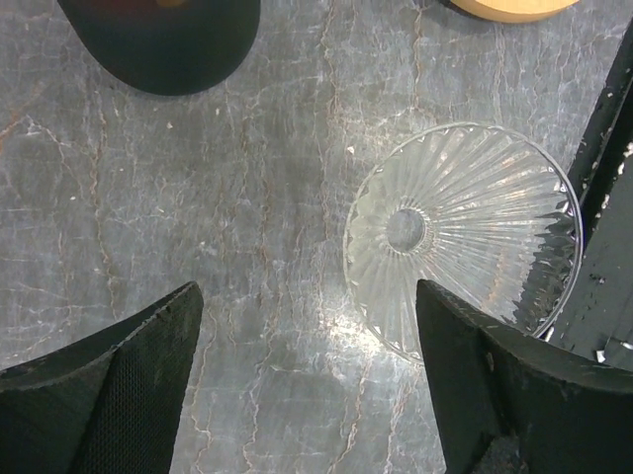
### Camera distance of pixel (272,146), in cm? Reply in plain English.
About 22.9 cm from the camera.

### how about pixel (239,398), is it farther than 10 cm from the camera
Yes.

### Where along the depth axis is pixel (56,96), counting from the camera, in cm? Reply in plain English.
21.6 cm or so.

